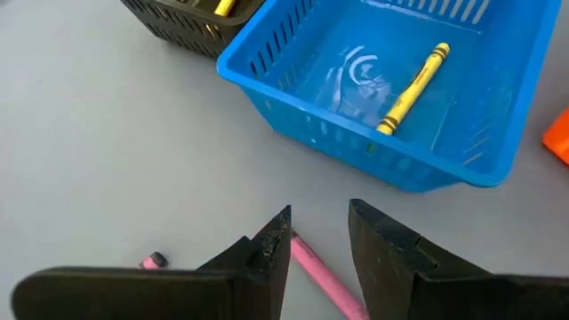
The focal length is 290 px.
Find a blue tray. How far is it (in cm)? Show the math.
Location: (293, 107)
Edge pixels: (248, 96), (533, 96)
Apparent span = 533 - 248 = 285 px
Physical span ≈ 10.7 cm
Distance from the camera = focal length * physical span / apparent span = 290 * 10.7 / 285 = 10.9 cm
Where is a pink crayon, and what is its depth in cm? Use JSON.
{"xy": [320, 271], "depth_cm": 12.9}
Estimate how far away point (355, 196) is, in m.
0.149
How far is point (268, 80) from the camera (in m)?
0.149
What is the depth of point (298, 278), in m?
0.135
